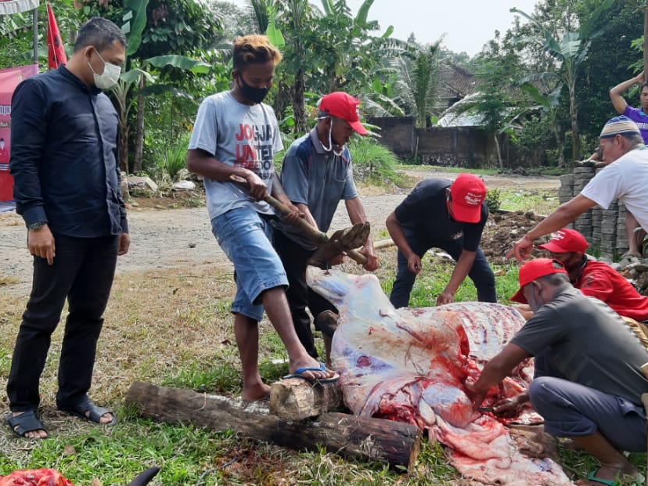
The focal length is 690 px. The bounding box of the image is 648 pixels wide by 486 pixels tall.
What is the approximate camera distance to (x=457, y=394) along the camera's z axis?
135 inches

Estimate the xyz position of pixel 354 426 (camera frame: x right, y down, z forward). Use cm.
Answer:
(14, 83, 312)

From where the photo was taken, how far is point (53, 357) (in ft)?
15.1

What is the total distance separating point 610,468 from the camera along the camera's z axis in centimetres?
306

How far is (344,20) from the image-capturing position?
1756cm

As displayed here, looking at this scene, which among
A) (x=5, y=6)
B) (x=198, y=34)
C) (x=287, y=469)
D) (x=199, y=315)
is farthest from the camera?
(x=198, y=34)

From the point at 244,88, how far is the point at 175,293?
342 centimetres

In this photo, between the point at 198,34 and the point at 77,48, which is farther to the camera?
the point at 198,34

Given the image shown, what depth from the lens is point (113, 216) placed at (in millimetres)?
3515

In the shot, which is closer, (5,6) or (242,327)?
(242,327)

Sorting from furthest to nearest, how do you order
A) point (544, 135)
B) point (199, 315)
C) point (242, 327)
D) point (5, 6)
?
point (544, 135) → point (5, 6) → point (199, 315) → point (242, 327)

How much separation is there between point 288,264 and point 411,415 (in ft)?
4.15

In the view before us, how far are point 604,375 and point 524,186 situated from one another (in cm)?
1632

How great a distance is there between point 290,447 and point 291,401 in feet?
0.91

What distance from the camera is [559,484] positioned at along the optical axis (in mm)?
2945

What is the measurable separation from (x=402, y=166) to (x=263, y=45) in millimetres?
23502

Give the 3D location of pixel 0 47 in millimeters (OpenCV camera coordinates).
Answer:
(-8944, -5405, 18927)

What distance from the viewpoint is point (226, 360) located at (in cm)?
463

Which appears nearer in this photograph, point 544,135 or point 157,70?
point 157,70

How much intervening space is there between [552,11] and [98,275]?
27.3 meters

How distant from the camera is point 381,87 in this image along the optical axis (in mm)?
20767

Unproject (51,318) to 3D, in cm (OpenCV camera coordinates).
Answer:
(-135, 38, 339)

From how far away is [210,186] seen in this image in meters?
3.61
